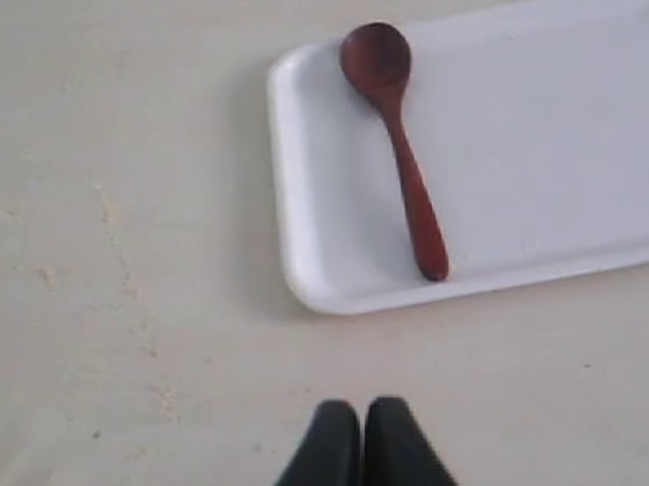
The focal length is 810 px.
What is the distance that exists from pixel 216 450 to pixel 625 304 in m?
0.19

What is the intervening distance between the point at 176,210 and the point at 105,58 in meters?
0.15

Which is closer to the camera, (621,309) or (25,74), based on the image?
(621,309)

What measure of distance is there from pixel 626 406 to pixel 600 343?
3.0cm

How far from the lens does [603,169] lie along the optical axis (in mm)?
406

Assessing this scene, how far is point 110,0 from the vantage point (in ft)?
1.88

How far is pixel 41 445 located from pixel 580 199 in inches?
11.03

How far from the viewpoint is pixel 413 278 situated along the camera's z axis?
38.8cm

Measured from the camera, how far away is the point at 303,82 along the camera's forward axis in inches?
18.91

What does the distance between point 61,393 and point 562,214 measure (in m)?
0.26

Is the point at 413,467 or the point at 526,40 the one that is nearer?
the point at 413,467

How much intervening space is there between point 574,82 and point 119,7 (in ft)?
1.03

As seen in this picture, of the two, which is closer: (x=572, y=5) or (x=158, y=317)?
(x=158, y=317)

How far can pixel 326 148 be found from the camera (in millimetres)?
450

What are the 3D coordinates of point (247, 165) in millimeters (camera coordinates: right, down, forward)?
(-43, -44, 457)

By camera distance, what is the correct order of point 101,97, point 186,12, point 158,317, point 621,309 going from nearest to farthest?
point 621,309 < point 158,317 < point 101,97 < point 186,12

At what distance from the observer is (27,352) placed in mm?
410

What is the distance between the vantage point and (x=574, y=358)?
13.81 inches

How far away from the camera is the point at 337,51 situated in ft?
1.60

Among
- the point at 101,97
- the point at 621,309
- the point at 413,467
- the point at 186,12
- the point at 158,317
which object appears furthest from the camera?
the point at 186,12

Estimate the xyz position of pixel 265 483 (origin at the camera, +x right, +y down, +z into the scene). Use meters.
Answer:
(-0.025, 0.102, 0.345)

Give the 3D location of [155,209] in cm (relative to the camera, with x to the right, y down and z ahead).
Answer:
(-9.2, -1.8, 45.0)

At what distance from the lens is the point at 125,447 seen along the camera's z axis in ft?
1.21
